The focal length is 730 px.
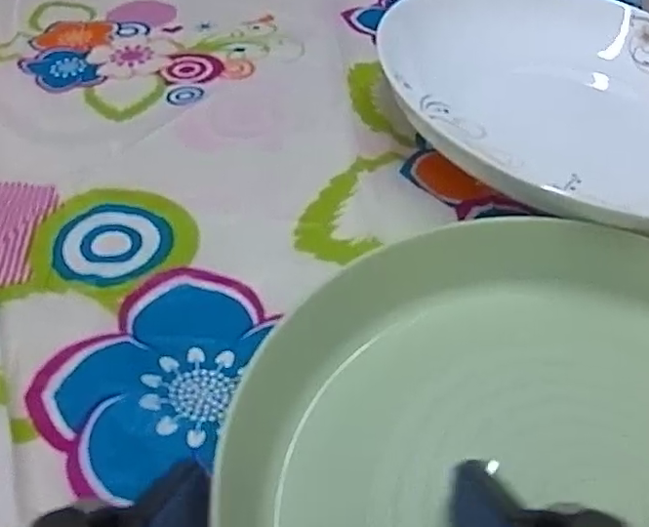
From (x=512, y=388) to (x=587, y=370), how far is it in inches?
0.89

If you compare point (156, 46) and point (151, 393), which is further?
point (156, 46)

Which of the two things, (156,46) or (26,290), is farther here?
(156,46)

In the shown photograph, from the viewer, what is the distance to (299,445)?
0.161m

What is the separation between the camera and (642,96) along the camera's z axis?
0.299m

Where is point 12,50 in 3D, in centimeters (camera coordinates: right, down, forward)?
(-14.6, -10.1, 30.8)

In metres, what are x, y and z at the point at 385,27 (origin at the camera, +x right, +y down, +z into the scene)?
(0.023, -0.091, 0.268)

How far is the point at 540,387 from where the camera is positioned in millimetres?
177

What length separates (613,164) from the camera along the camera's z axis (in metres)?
0.262

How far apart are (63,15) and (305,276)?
21.9 centimetres

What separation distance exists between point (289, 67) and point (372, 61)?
0.037m

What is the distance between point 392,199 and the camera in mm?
242

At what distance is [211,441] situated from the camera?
17.3 cm

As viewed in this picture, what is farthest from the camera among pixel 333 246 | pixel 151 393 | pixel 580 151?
pixel 580 151

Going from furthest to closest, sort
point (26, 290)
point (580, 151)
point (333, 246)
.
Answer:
point (580, 151), point (333, 246), point (26, 290)

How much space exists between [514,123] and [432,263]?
0.372ft

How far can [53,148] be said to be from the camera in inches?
10.00

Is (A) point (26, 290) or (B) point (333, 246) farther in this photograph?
(B) point (333, 246)

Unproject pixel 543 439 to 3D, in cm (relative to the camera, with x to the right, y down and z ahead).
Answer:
(5.3, 4.2, 16.7)

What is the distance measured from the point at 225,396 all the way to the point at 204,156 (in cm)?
10.3

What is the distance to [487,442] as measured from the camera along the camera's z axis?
0.166 metres

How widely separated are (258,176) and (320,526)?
13.4 centimetres

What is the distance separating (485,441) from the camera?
16.6 centimetres
